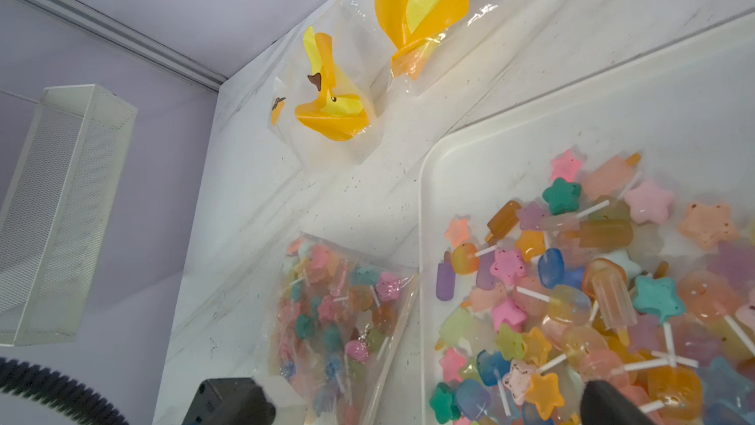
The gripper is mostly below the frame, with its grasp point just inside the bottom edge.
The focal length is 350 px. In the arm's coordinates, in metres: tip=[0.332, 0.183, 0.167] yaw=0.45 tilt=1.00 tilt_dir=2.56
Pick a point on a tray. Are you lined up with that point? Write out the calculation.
Tray: pixel (681, 79)
Where the gripper would land, going straight down: (568, 371)
Error right in the image ≈ 0.080 m
Error up in the image ≈ 0.149 m
Image right, in the arm's axes = (cos(yaw), sin(yaw)) = (cos(0.45), sin(0.45)) = (0.900, 0.435)
Image up, in the arm's axes = (-sin(yaw), cos(yaw)) = (-0.435, 0.900)
Move = error right × image right + error up × image up = 0.080 × (0.900, 0.435) + 0.149 × (-0.435, 0.900) = (0.007, 0.169) m
Goal = tip + move = (0.332, 0.183) + (0.007, 0.169) = (0.339, 0.352) m
Length of the move = √(0.007² + 0.169²) = 0.169 m
Lined up (within 0.02 m)? 0.169 ≥ 0.02, so no
